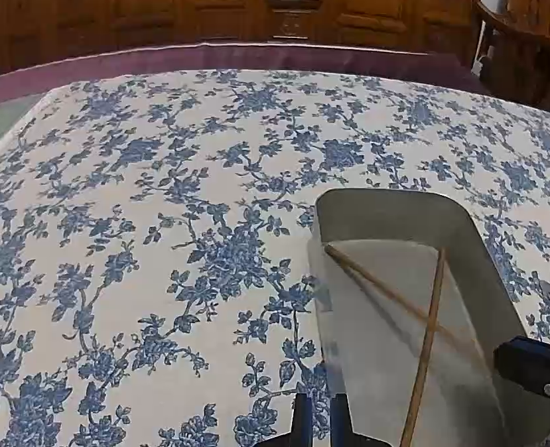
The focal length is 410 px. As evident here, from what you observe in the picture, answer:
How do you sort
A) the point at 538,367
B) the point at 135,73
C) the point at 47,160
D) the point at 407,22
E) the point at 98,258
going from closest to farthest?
the point at 538,367 < the point at 98,258 < the point at 47,160 < the point at 135,73 < the point at 407,22

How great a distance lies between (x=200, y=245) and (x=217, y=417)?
0.150m

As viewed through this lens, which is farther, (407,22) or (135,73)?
(407,22)

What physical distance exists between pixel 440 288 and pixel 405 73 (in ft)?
2.868

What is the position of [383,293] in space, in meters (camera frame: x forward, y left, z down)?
(0.295, -0.081, 0.051)

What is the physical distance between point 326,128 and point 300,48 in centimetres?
73.1

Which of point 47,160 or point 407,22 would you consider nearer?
point 47,160

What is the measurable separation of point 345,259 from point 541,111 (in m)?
0.627

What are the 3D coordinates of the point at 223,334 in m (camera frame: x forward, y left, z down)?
(0.268, 0.036, 0.074)

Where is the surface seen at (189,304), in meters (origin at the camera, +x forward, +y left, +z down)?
(0.286, 0.062, 0.056)

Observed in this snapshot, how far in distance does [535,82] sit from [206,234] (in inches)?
34.65

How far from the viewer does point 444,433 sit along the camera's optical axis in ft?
0.691

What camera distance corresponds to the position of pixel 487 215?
15.00 inches

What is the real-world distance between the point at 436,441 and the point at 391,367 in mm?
59

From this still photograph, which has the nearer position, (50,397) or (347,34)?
(50,397)

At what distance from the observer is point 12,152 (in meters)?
0.474

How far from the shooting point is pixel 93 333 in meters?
0.266

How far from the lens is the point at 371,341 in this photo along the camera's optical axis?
263 mm

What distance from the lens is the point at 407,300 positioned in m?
0.291

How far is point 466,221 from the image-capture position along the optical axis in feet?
0.959

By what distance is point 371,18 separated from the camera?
115.3 cm

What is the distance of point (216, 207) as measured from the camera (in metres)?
0.367

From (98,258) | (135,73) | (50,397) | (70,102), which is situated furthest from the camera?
(135,73)
